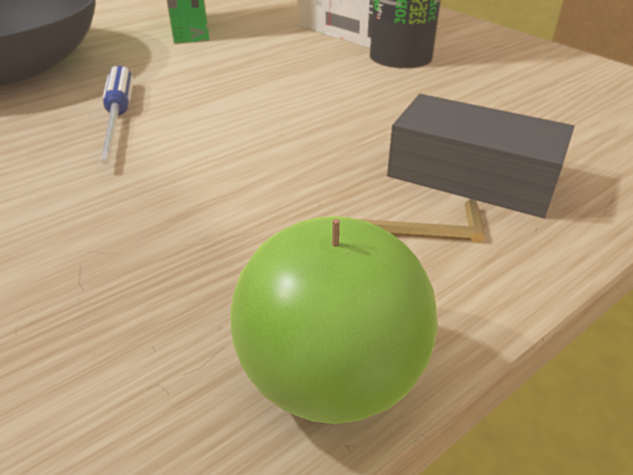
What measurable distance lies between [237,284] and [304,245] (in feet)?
0.102

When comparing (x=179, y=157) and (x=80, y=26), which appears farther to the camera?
(x=80, y=26)

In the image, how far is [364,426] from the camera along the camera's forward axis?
21.4cm

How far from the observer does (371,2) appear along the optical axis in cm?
50.6

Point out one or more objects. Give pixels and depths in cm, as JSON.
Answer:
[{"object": "screwdriver", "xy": [115, 104], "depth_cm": 40.8}]

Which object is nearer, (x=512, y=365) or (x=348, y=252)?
(x=348, y=252)

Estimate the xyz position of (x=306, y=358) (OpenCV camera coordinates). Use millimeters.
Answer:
(-3, 39, 173)

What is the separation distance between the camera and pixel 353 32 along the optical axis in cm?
53.6

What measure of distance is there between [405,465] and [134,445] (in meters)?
0.105

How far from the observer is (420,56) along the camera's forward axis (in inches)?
19.26

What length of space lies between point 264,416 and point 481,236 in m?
0.155

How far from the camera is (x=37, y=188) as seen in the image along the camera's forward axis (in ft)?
1.124

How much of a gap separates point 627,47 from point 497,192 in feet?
6.805

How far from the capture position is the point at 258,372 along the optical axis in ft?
0.606

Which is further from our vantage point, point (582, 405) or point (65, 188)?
point (582, 405)

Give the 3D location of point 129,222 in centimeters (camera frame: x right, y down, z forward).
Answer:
(-10.9, -0.9, 31.6)

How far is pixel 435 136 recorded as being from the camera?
1.051 feet

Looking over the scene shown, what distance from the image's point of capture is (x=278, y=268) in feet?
0.603
